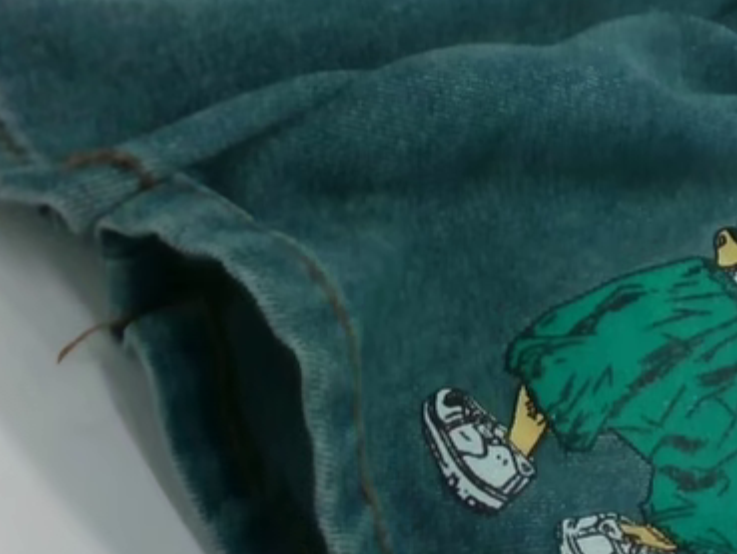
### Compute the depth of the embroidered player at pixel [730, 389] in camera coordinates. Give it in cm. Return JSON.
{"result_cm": 24}

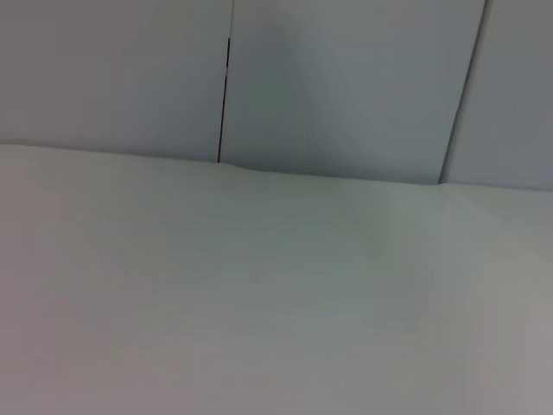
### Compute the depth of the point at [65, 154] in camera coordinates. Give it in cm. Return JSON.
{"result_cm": 81}

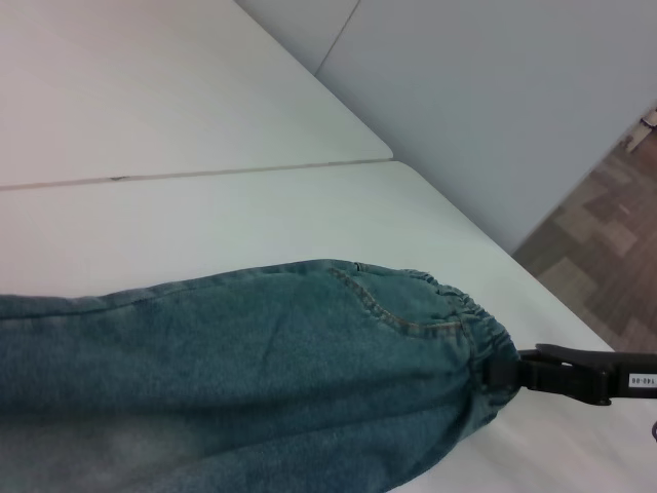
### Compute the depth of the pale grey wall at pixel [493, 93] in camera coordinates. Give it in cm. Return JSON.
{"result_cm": 79}

